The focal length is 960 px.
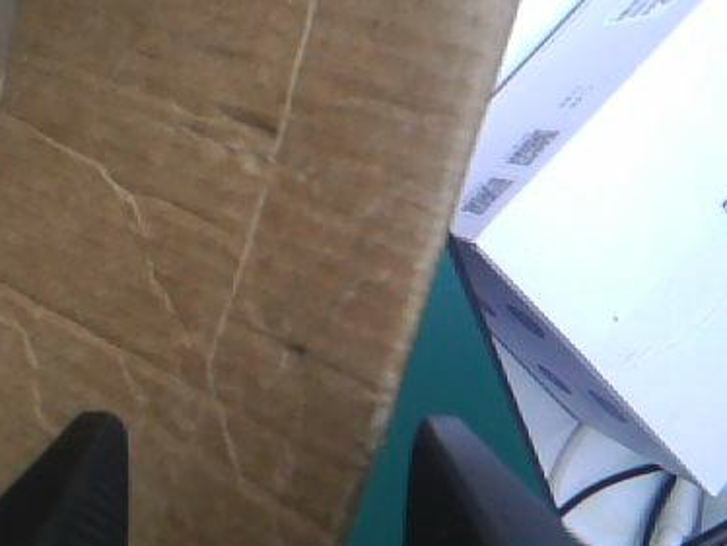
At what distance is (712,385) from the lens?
283 millimetres

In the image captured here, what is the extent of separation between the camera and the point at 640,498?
37.1cm

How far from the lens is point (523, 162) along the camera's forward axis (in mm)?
269

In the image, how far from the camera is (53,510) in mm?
91

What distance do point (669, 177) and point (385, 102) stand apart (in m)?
0.17

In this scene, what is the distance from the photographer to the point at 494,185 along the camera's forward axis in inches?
10.67

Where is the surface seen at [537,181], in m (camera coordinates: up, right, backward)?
(0.024, 0.045, -0.259)

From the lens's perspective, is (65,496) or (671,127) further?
(671,127)

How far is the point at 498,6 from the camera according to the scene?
12.0 centimetres

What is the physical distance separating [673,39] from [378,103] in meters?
0.17

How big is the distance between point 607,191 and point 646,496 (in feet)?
0.51

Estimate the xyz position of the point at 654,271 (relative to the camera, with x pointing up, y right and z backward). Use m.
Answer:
(0.001, 0.078, -0.271)

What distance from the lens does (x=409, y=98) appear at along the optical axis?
12.2cm

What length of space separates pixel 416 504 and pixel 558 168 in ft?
0.52

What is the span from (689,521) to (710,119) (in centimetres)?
15.9

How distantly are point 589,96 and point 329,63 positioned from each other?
0.522 ft

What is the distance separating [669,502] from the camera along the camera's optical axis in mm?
365

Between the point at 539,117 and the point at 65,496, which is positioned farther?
the point at 539,117

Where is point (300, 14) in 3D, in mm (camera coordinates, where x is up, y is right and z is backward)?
(35, -9, -130)

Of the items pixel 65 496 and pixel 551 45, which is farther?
pixel 551 45

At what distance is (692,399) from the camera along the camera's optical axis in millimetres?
282
